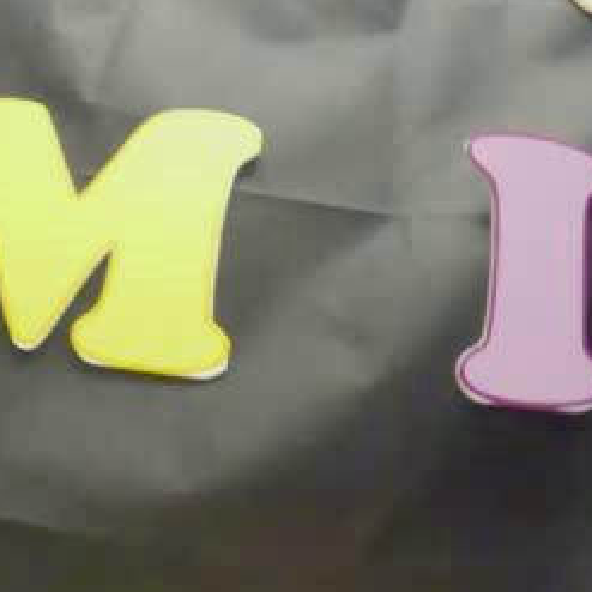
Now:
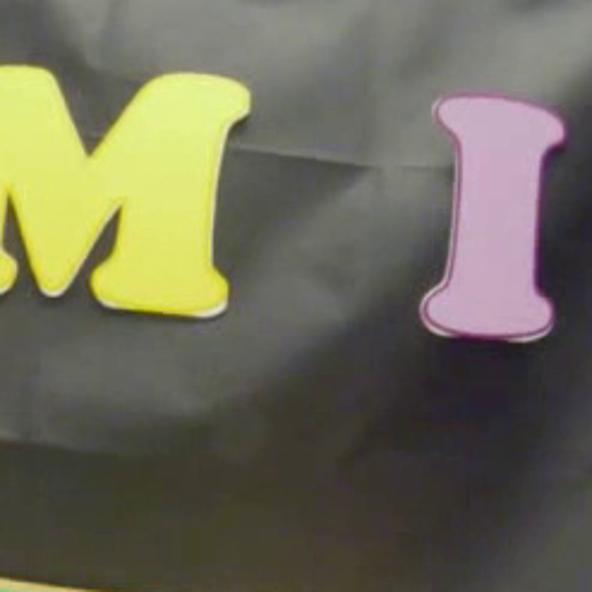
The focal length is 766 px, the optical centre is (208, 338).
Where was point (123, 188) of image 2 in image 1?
[115, 230]
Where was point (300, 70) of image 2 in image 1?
[317, 113]
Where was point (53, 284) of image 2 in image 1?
[29, 335]
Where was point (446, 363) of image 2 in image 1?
[487, 438]
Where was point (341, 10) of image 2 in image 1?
[361, 54]
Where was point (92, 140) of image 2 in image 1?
[83, 177]
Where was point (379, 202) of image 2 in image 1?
[406, 254]
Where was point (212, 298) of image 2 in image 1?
[211, 356]
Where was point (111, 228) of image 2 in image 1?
[99, 274]
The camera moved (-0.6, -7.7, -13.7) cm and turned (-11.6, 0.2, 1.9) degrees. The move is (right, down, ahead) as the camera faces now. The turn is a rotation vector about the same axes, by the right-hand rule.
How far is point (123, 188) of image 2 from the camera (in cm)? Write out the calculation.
Same point in image 1: (115, 230)
Lens distortion: too large to triangulate
Depth ≈ 85.6 cm
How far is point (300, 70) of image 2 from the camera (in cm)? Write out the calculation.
Same point in image 1: (317, 113)
Lens distortion: too large to triangulate
Depth ≈ 87.2 cm
